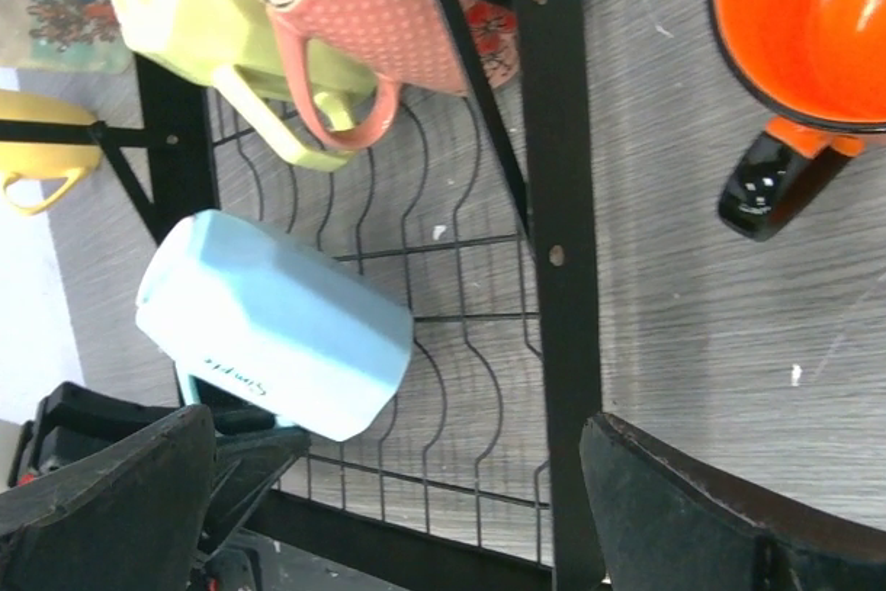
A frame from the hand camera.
Is the unloaded orange mug near (876, 68) on the gripper's right or left side? Right, judging by the image.
How far is the pale pink mug near (384, 28) from my fingertips (inches)? Something like 5.8 inches.
Give the depth of the unloaded orange mug near (876, 68) relative to the camera. Report lengths in inches. It's about 7.9 inches away.
